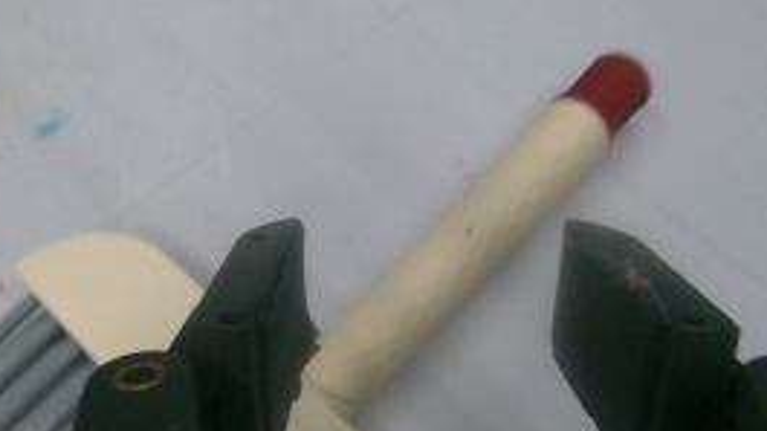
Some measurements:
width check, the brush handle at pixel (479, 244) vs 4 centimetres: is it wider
no
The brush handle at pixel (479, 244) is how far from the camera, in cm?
17.1
